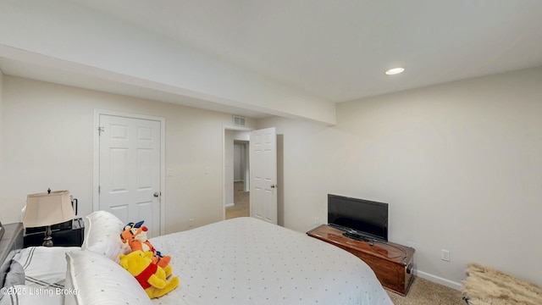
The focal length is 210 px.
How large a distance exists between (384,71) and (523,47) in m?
0.95

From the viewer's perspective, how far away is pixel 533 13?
1218 mm

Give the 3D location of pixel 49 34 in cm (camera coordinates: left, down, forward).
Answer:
(121, -64, 112)

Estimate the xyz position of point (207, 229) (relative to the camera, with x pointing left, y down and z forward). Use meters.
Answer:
(0.71, 0.85, 2.29)

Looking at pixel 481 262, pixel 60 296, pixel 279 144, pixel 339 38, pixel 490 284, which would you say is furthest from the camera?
pixel 279 144

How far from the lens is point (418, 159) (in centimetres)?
256

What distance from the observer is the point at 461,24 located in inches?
52.5

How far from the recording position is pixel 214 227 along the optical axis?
7.67 feet

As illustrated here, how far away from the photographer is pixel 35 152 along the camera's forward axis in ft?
7.73

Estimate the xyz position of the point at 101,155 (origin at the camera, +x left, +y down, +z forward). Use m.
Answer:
(2.30, 0.04, 2.79)

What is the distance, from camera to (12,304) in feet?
2.69

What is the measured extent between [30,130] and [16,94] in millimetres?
396

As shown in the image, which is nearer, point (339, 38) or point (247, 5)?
point (247, 5)

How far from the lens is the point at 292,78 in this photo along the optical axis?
7.48 ft

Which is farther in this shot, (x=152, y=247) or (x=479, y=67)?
(x=479, y=67)

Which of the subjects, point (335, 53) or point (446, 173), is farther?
point (446, 173)

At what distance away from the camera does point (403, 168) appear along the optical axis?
8.76 ft

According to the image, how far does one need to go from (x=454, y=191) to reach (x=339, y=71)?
1896 millimetres

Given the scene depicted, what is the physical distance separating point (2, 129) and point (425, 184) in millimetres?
4747

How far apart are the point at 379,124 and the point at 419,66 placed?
1015 millimetres

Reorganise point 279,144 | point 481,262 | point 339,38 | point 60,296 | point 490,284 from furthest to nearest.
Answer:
point 279,144
point 481,262
point 490,284
point 339,38
point 60,296

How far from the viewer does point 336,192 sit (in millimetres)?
3332

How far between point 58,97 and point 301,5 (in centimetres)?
305
